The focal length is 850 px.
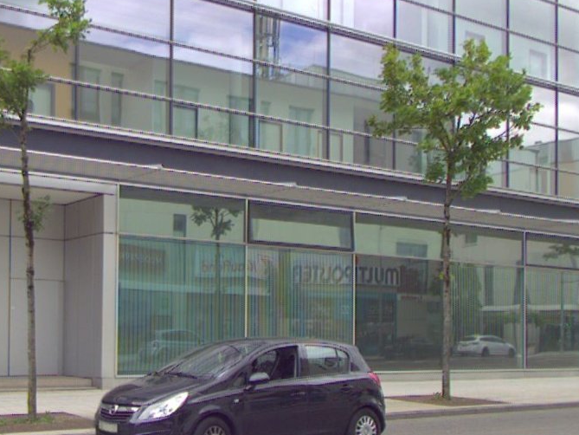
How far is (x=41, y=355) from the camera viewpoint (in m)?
18.8

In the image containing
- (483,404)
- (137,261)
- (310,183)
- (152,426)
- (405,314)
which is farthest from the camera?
(405,314)

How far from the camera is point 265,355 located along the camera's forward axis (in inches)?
418

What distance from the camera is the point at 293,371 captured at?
10722 millimetres

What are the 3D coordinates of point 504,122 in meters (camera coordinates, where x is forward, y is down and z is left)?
(19.30, -1.82, -4.27)

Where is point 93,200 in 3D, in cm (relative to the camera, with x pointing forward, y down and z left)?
(1902, -40, 443)

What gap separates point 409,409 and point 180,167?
735 cm

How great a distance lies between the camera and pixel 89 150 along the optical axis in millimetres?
18014

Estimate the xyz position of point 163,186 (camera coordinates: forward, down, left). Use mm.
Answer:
(19631, -702, 2900)

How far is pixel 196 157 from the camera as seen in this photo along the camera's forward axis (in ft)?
65.7

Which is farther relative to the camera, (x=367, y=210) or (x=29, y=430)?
(x=367, y=210)

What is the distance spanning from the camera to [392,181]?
79.7 ft

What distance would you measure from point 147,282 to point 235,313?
2833 centimetres

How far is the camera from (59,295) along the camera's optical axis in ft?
63.3

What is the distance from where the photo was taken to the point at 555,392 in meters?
20.2

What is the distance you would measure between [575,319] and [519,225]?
412 centimetres

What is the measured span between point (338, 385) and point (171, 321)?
3886cm

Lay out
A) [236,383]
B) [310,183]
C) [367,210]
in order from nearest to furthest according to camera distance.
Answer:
[236,383]
[310,183]
[367,210]

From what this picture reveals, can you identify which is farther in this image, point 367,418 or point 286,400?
point 367,418

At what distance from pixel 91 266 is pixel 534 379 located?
40.5 feet

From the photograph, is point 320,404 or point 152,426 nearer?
point 152,426

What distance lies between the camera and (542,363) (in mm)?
28370

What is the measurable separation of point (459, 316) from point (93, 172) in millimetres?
12599
